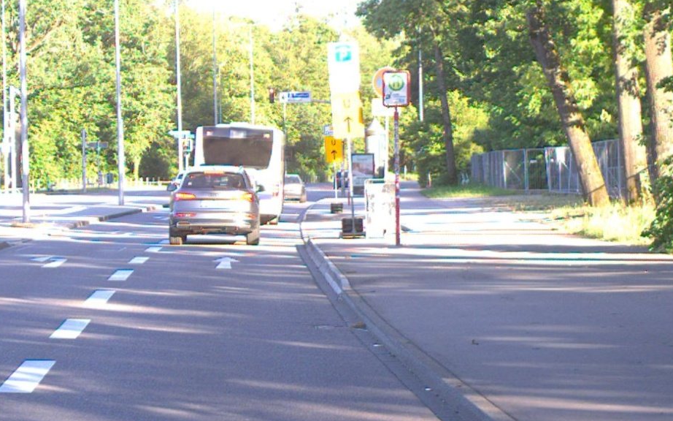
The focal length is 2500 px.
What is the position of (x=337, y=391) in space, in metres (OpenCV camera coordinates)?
(0.01, 1.25, 17.42)

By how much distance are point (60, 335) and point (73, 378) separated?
14.4 ft

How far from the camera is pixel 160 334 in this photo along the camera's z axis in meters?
22.9

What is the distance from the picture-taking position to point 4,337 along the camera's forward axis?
2219cm

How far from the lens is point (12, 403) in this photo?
16132mm

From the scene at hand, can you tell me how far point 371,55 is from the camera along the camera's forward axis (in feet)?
163

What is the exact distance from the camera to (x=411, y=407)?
16.3 m

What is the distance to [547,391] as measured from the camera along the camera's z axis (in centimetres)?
1605

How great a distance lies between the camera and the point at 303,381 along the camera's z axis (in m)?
18.0

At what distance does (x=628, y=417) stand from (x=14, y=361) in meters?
6.68

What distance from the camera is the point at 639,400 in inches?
597

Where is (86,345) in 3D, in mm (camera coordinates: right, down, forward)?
(-2147, 1149, 21408)

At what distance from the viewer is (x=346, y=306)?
90.9ft

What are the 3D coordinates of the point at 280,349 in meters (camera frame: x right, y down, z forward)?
(-0.47, 1.16, 21.15)

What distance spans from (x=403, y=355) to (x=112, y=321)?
483 cm

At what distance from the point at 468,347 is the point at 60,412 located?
517 cm

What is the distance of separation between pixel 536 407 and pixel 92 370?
4.83 metres
